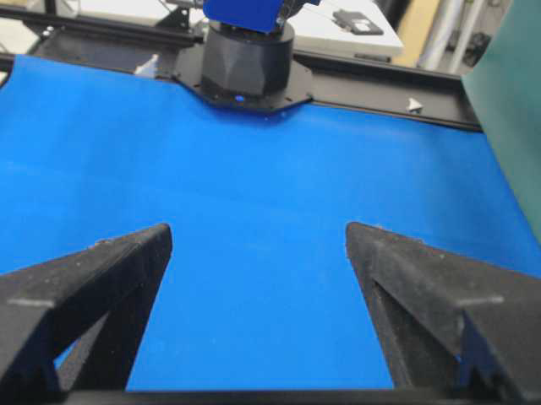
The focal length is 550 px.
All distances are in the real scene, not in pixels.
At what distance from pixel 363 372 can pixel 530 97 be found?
0.466 metres

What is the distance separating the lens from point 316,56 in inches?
35.47

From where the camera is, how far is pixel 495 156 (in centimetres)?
76.2

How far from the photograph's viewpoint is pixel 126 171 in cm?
60.6

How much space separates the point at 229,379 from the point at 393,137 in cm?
44.9

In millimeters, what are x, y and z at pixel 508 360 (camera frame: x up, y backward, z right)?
(-21, -77, 34)

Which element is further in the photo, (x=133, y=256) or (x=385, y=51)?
(x=385, y=51)

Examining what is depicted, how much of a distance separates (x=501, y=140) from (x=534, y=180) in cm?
11.2

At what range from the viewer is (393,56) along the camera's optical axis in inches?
45.72

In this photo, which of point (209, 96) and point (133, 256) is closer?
point (133, 256)

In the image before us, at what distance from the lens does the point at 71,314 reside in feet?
0.305

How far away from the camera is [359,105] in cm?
79.7

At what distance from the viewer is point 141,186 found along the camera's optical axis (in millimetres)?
593

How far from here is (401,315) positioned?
127 millimetres

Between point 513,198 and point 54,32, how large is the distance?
71.9 cm

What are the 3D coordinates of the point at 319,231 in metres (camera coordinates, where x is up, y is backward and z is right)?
(-0.023, -0.587, 0.057)

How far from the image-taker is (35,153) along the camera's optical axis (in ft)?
1.976

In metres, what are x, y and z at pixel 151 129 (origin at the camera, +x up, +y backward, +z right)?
(0.099, -0.678, -0.142)

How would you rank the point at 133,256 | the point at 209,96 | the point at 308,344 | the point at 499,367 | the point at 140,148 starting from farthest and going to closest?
the point at 209,96, the point at 140,148, the point at 308,344, the point at 133,256, the point at 499,367

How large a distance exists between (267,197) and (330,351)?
0.674 ft

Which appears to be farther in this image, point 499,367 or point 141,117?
point 141,117

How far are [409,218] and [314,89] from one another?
29.2cm

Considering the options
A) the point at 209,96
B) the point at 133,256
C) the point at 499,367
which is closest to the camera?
the point at 499,367
